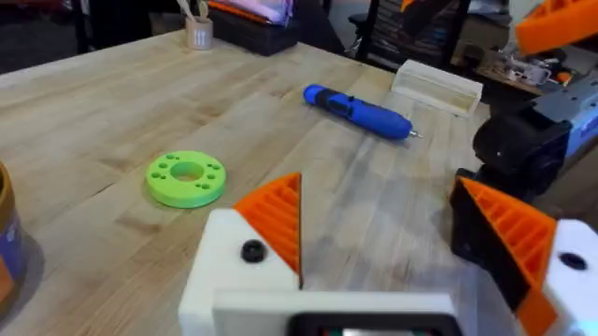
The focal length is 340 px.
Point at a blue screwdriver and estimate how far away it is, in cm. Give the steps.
Pixel: (360, 111)
Edge pixels: (305, 88), (418, 137)
Apparent size = sqrt((418 - 305)^2 + (137 - 88)^2) = 123 px
True size: about 22.9 cm
Depth = focal length * true size / apparent size = 340 * 22.9 / 123 = 63.3 cm
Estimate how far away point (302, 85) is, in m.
0.739
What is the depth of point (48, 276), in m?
0.295
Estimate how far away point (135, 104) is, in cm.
54.5
